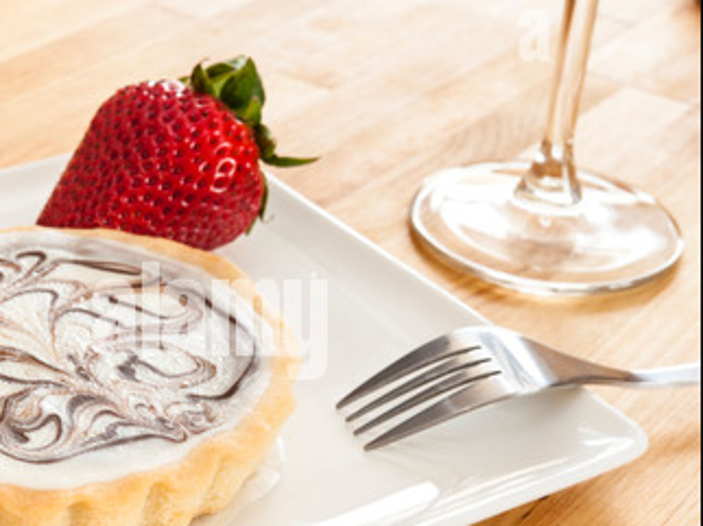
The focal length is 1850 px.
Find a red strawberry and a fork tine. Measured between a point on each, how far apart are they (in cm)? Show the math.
Red strawberry: pixel (173, 160), depth ~ 35.1 cm
Fork tine: pixel (420, 383), depth ~ 32.7 cm
Gap across the image ~ 6.1 cm
Depth gap = 35.1 - 32.7 = 2.4 cm
Total distance = sqrt(gap across the image**2 + depth gap**2) = sqrt(6.1**2 + 2.4**2) = 6.6 cm
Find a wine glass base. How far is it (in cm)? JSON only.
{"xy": [544, 232], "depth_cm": 40.2}
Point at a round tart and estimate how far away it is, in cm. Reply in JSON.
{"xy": [44, 389], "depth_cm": 31.0}
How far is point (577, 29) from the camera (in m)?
0.388
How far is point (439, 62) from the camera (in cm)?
47.4
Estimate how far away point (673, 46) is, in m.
0.488
